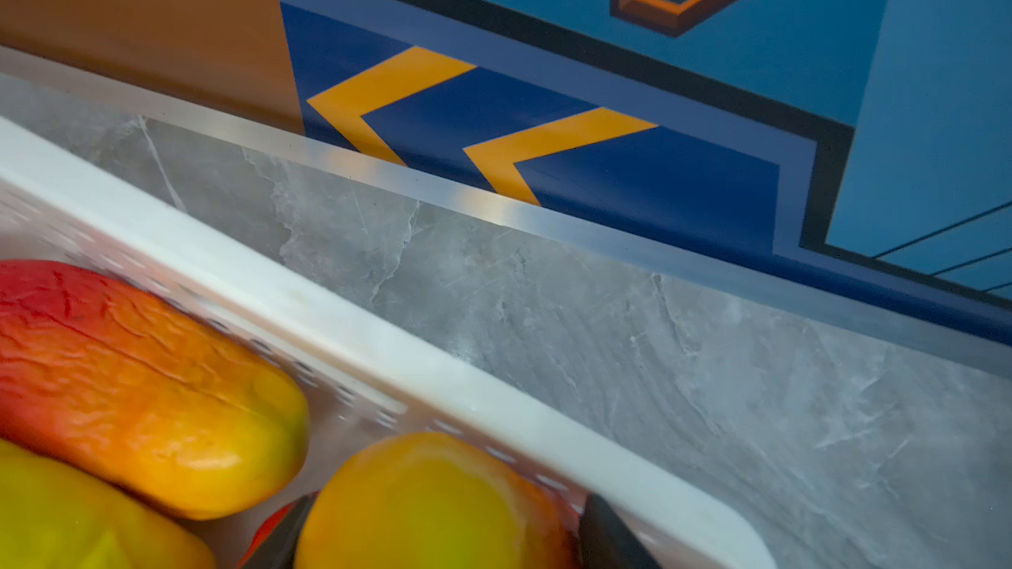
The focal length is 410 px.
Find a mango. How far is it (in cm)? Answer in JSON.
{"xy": [437, 557], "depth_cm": 6.4}
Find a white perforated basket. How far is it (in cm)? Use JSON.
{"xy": [12, 175], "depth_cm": 9.2}
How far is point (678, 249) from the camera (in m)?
0.242
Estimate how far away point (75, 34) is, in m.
0.201
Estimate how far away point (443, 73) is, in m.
0.178
